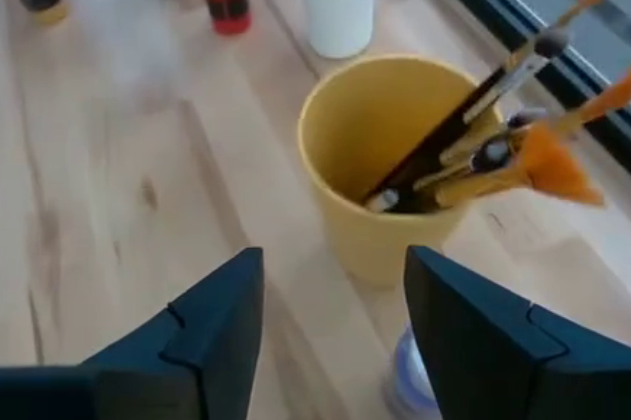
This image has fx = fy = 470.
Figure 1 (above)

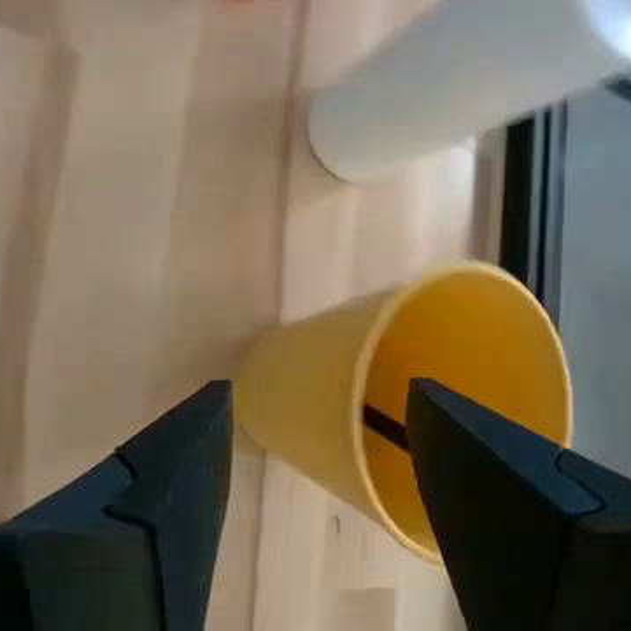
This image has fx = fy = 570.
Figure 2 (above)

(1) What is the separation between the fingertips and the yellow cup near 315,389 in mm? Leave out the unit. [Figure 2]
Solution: 55
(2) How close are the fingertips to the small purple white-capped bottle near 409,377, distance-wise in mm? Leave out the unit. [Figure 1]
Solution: 74
